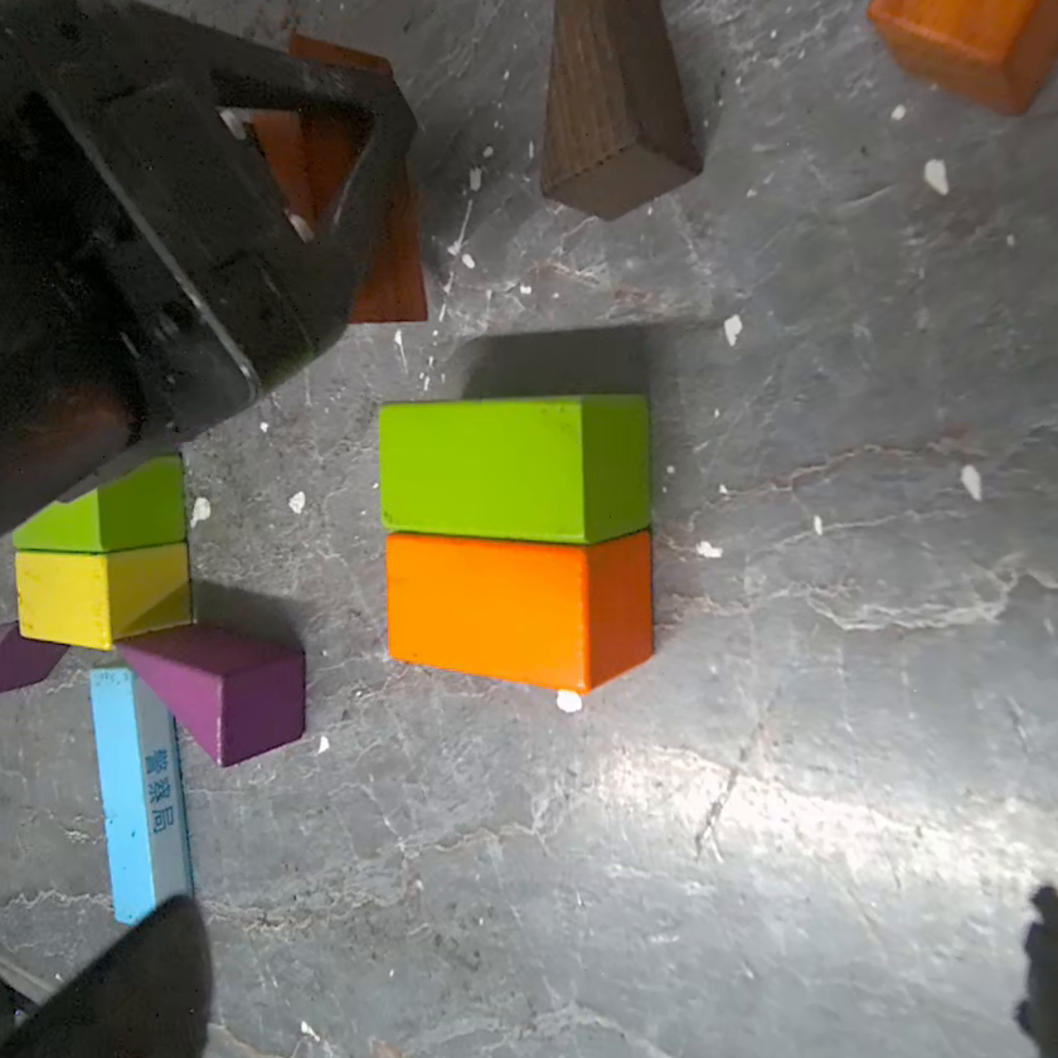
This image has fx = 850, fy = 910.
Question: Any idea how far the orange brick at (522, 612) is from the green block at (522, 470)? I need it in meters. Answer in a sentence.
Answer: The real-world distance between the orange brick at (522, 612) and the green block at (522, 470) is approximately 0.029 meters.

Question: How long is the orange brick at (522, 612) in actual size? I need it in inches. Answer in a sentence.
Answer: The object referred to as the orange brick at (522, 612) is roughly 2.5 inches long.

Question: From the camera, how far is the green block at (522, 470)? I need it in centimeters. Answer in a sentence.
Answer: The estimated depth of the green block at (522, 470) from the camera is 18.6 centimeters.

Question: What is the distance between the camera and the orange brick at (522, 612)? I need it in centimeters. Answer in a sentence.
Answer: The z-distance from the camera to the orange brick at (522, 612) is 18.7 centimeters.

